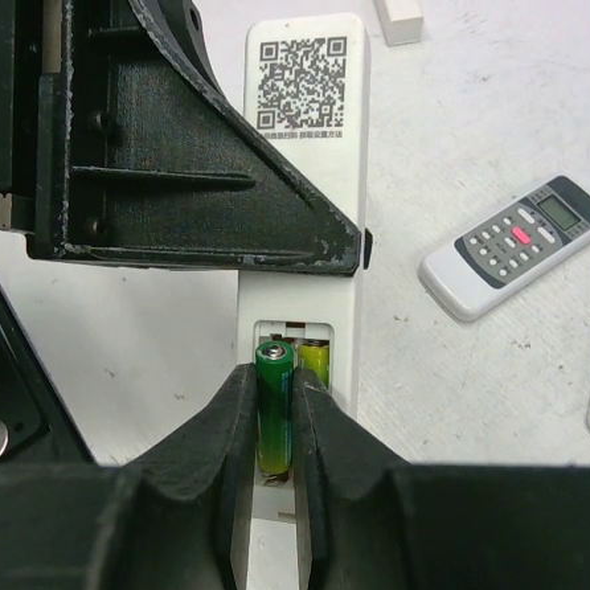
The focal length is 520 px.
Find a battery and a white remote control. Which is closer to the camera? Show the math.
Battery: at (274, 356), depth ≈ 13.9 cm
White remote control: at (508, 250), depth ≈ 34.7 cm
Depths: 13.9 < 34.7
Closer: battery
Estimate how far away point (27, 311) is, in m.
0.382
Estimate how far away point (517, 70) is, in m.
0.432
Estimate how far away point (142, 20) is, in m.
0.135
